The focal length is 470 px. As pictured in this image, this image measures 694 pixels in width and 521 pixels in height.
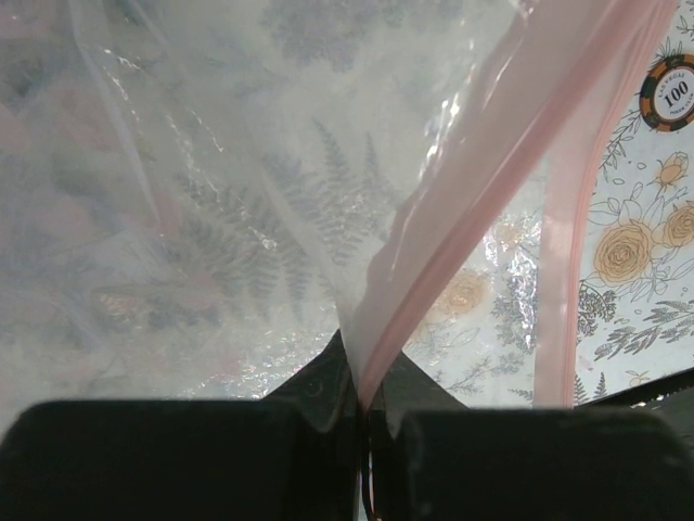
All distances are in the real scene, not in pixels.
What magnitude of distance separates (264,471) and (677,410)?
401 millimetres

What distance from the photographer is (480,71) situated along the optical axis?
0.23 metres

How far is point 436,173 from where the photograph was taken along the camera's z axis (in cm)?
24.6

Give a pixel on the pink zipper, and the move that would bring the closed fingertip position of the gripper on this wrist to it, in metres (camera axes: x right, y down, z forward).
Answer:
(485, 163), offset (0.070, -0.074, 0.104)

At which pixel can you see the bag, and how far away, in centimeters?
[181, 217], 23.9 centimeters

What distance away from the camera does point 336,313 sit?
0.27 meters

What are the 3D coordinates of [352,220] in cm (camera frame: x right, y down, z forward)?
(0.4, -2.1, 25.0)

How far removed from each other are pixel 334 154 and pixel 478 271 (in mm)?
108

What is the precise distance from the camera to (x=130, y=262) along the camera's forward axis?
0.24m

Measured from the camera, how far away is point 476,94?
235mm

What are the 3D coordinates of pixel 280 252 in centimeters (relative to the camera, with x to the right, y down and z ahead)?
(-3.5, -0.4, 25.2)

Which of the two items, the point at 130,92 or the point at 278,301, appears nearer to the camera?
the point at 130,92

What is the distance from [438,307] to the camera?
27.5cm

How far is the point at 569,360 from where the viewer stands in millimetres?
303

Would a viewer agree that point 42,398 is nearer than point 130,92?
No

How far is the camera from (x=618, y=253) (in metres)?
0.28

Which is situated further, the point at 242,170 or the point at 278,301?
the point at 278,301

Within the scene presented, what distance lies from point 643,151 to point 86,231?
302 mm
